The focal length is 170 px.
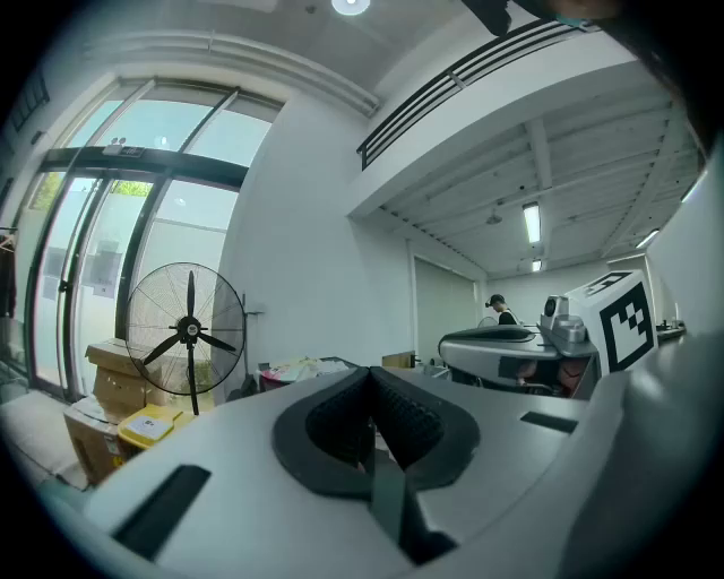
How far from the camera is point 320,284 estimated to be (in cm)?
159.9

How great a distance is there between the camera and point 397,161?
1.332m

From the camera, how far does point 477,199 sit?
5.962 ft

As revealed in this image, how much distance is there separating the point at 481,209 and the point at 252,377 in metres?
3.194

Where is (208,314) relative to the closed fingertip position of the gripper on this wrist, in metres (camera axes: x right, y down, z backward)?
(-0.993, 0.128, -0.752)

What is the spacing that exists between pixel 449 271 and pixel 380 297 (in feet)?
8.365

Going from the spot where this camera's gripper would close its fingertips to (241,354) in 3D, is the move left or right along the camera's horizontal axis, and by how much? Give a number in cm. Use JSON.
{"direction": "left", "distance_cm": 90.8}

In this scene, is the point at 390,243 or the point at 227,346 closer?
the point at 227,346

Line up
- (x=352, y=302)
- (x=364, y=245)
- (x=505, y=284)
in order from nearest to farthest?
(x=352, y=302)
(x=364, y=245)
(x=505, y=284)

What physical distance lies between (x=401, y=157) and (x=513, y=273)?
5.062m

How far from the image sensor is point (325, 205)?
1730 millimetres

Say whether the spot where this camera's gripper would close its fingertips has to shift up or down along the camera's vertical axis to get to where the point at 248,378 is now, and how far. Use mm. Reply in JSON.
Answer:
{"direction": "down", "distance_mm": 624}

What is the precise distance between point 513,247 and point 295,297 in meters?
4.204

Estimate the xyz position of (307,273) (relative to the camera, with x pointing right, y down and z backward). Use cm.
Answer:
(-51.9, -12.5, -152.7)

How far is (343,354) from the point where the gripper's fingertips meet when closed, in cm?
166.4

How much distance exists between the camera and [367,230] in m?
2.079

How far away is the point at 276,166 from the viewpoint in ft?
4.640

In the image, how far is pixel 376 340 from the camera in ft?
6.302

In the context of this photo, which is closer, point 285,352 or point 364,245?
point 285,352

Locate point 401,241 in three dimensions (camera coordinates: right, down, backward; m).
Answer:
(0.569, -0.686, -2.511)

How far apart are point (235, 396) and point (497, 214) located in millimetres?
3569

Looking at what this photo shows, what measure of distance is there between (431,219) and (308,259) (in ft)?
6.363

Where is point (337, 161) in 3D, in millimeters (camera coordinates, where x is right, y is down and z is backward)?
(-334, -1630, -1914)

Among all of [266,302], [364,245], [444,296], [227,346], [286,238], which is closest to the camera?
[227,346]

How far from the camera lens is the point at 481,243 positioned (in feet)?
9.927

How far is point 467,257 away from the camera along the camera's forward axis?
3790mm

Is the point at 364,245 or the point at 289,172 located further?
the point at 364,245
